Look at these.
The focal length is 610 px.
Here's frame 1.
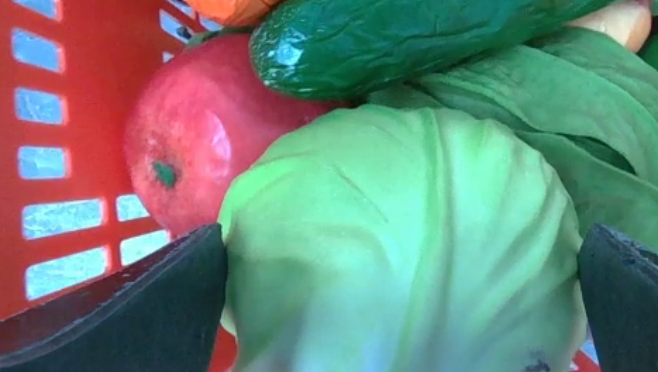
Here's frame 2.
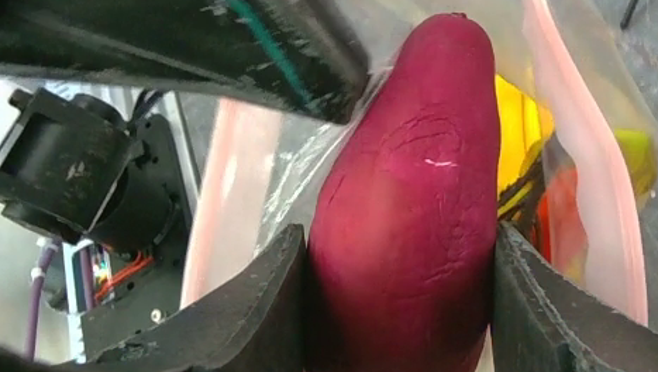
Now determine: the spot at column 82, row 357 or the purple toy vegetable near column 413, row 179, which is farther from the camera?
the spot at column 82, row 357

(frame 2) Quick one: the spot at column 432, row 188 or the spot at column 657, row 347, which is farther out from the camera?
the spot at column 432, row 188

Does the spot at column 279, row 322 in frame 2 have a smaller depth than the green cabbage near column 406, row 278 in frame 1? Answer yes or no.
yes

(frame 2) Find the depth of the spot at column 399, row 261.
12 cm

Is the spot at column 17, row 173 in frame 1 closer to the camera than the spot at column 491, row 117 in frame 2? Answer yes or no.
no

